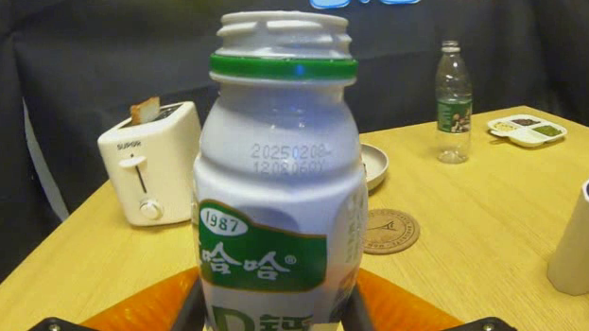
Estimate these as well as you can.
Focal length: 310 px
The camera is separated from the white juice bottle seen at column 276, row 200 by 7.8 cm.
From the lens, the wooden table seen at column 495, row 238 is about 28.9 cm away.
The z-distance from the camera to the round brown coaster seen at column 390, row 231 is 34.6 cm.
From where the picture was taken, the small divided dish seen at column 527, row 130 is about 52.6 cm away.
